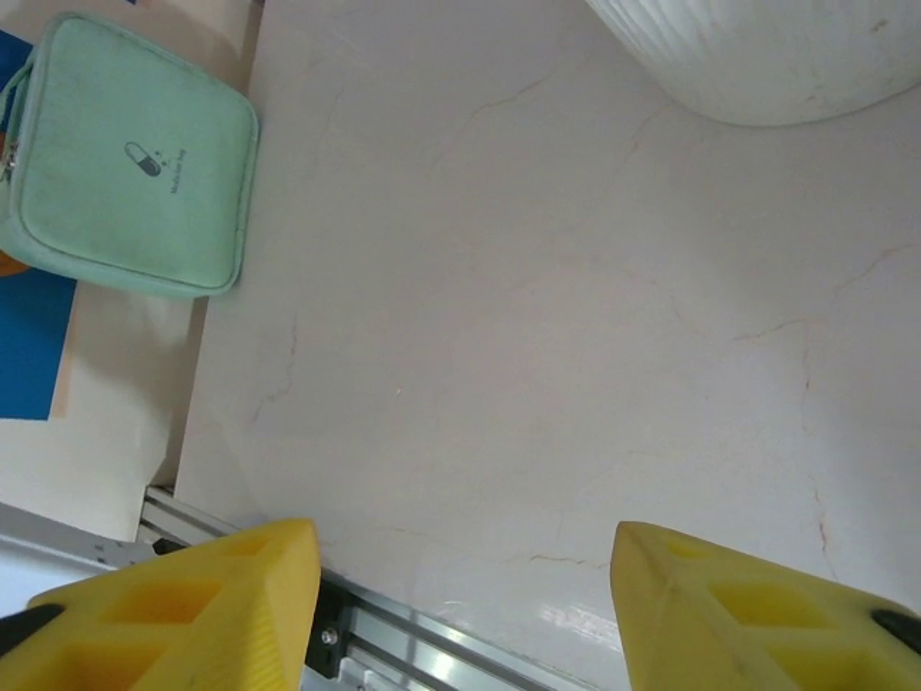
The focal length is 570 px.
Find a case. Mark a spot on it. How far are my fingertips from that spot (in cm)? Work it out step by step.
Where the fingertips would meet: at (465, 547), depth ≈ 9.4 cm
Case: at (130, 147), depth ≈ 58.3 cm
Ahead = object depth - fingertip depth = 58.3 - 9.4 = 48.9 cm
Right of the fingertips ≈ -34.2 cm
Down from the fingertips ≈ -23.9 cm
Straight-line distance = √(ahead² + right² + down²) = √(48.9² + (-34.2)² + (-23.9)²) = 64.3 cm
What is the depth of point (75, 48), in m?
0.546
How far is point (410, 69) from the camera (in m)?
0.543
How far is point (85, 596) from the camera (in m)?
0.066
